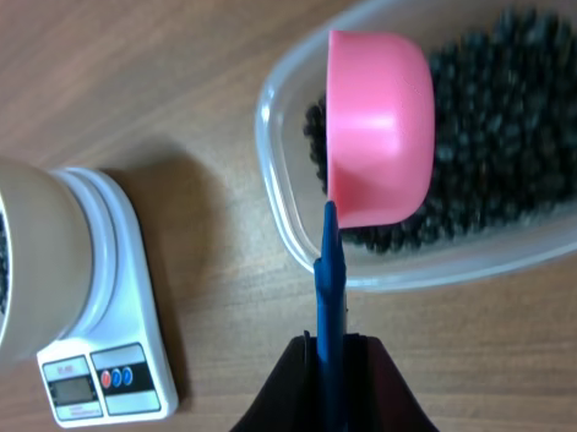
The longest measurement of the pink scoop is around 0.066 m.
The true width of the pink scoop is 0.035 m.
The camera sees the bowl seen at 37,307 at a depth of 0.250 m.
